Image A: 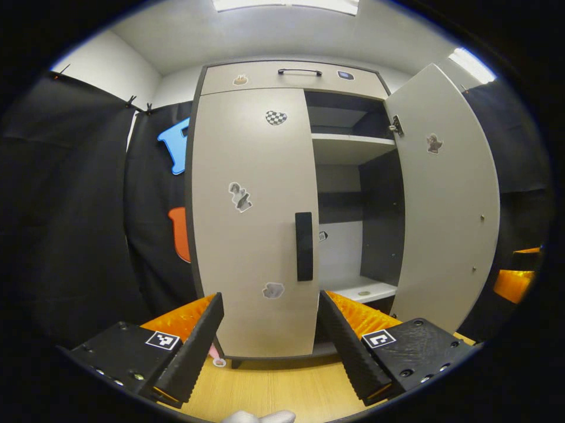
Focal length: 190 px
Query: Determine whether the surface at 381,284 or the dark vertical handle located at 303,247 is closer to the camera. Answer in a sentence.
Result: Between the surface at 381,284 and the dark vertical handle located at 303,247, the one closer to the camera is the dark vertical handle located at 303,247.
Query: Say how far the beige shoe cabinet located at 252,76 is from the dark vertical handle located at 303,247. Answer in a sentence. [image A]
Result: Between the beige shoe cabinet located at 252,76 and the dark vertical handle located at 303,247, the distance is 48.6 centimetres.
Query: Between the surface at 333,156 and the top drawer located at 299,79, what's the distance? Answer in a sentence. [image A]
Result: From the surface at 333,156 to the top drawer located at 299,79 it is 27.9 centimetres.
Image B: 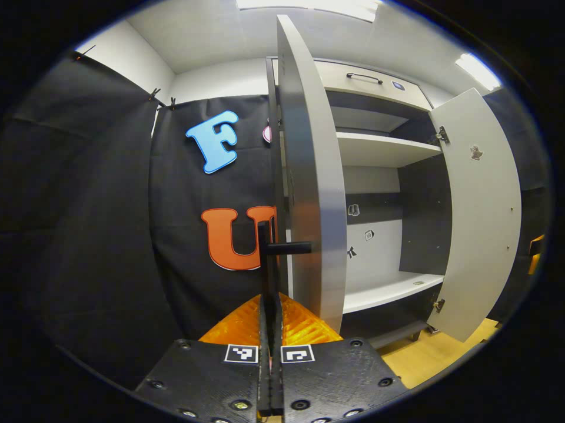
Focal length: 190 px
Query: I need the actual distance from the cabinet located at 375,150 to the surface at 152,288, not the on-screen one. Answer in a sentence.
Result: As the crow flies, the cabinet located at 375,150 to the surface at 152,288 is 101.3 centimetres.
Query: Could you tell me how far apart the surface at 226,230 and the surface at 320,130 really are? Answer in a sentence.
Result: The surface at 226,230 and the surface at 320,130 sit about 75.2 centimetres from each other.
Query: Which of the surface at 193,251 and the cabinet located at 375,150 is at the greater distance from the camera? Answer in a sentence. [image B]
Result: Looking at the surface at 193,251 and the cabinet located at 375,150, the one further back is the surface at 193,251.
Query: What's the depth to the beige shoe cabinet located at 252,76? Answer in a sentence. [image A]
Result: The camera sees the beige shoe cabinet located at 252,76 at a depth of 36.2 centimetres.
